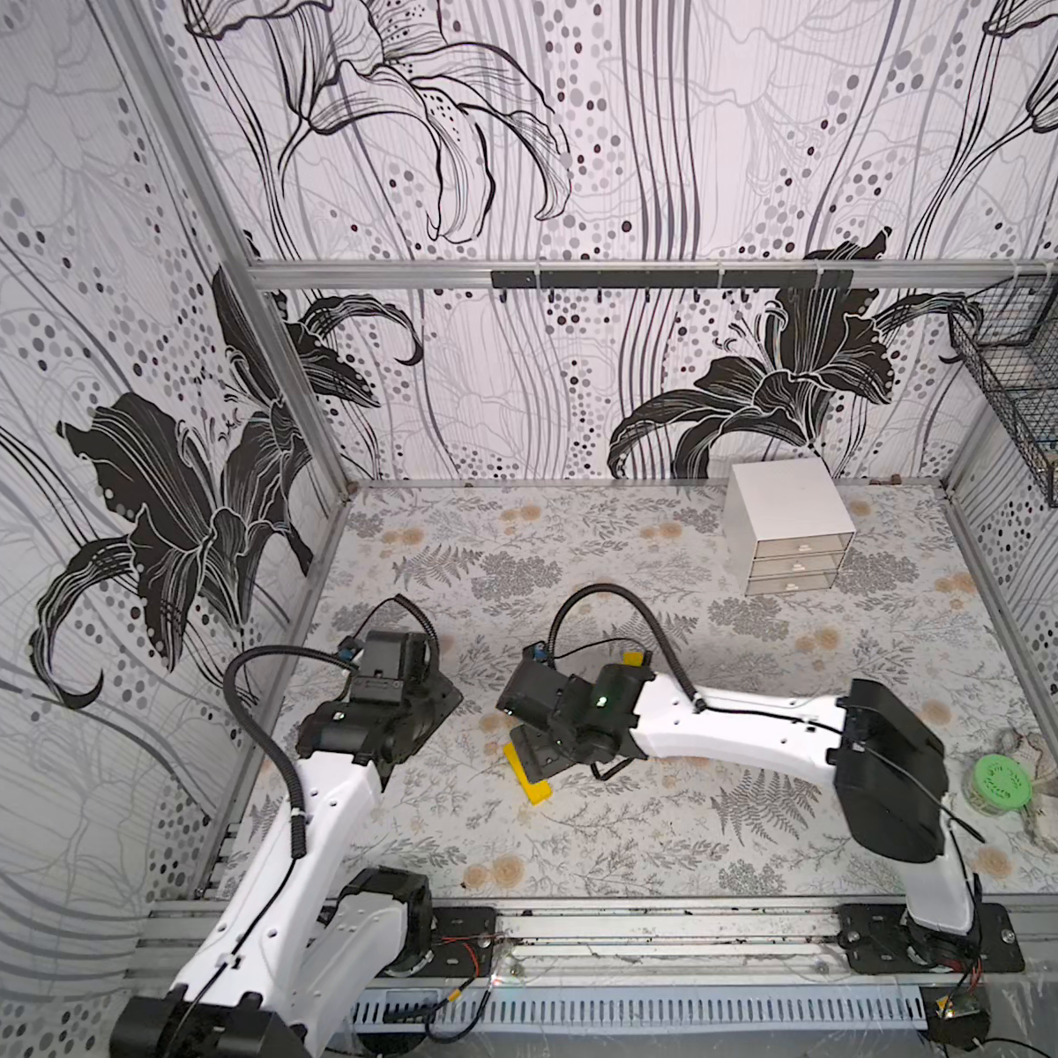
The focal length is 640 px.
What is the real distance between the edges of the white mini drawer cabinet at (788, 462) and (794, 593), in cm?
21.7
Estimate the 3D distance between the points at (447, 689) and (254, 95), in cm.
74.7
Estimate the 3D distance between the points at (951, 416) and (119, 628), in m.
1.288
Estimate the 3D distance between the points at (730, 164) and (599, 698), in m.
0.705
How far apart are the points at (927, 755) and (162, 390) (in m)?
0.920
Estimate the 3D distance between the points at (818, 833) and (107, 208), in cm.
110.5
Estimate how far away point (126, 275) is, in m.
0.725
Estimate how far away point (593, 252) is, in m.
0.934
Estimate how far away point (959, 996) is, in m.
0.732
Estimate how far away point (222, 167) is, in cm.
83.3
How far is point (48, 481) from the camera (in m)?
0.627
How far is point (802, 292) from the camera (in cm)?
98.7
